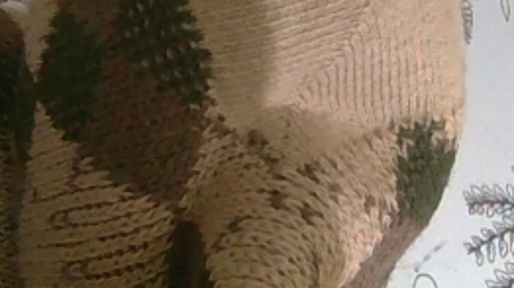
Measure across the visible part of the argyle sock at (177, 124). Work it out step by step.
True span: about 5.6 cm
Endpoints: (27, 41), (406, 252)
Span in the image = sqrt((406 - 27)^2 + (252 - 41)^2) = 434 px
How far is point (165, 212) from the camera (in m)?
0.09
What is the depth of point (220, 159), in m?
0.09
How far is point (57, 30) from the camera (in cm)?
9.5
